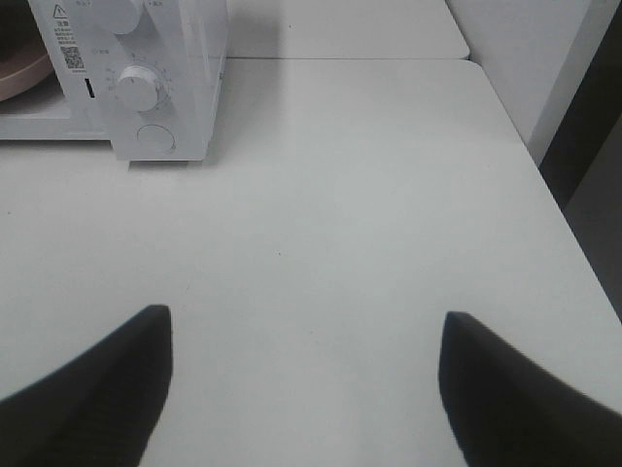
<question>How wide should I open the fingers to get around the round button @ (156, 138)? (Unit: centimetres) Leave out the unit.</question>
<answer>3.5</answer>
